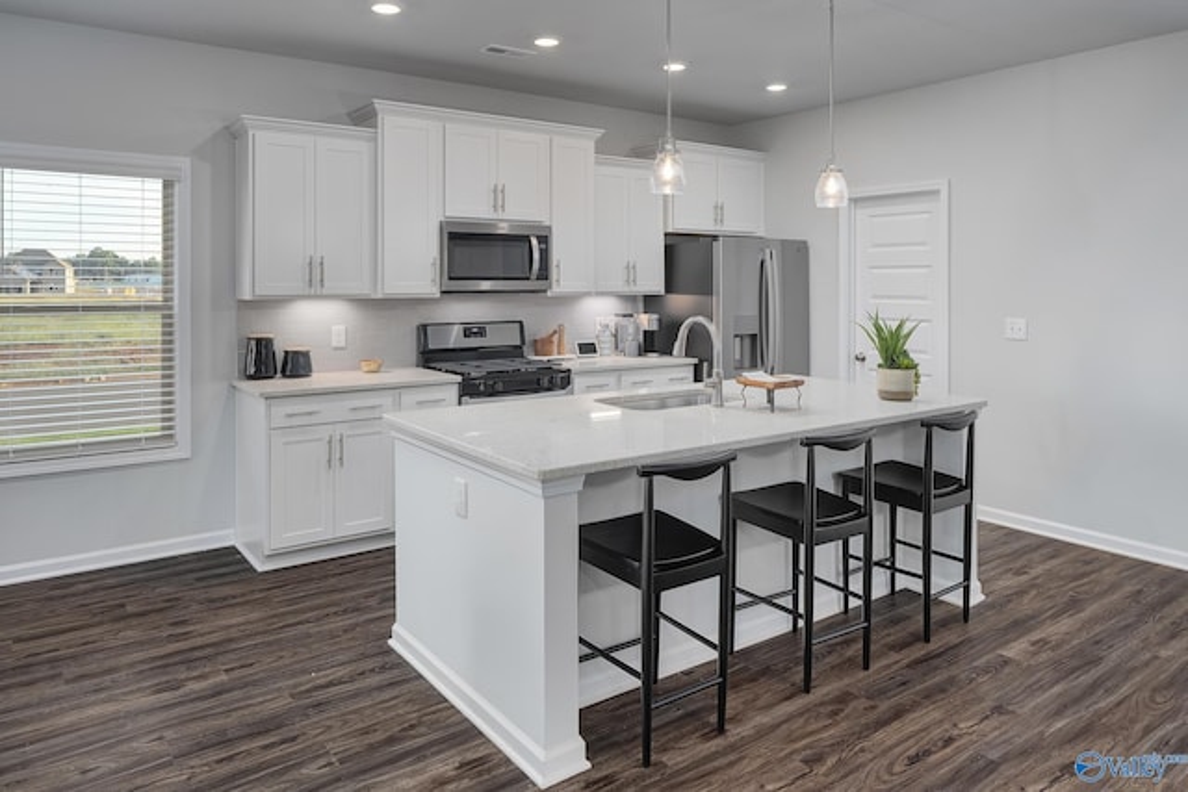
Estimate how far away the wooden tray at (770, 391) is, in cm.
352.7
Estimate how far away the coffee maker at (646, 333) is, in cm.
630.3
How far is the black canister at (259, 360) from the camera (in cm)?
469.5
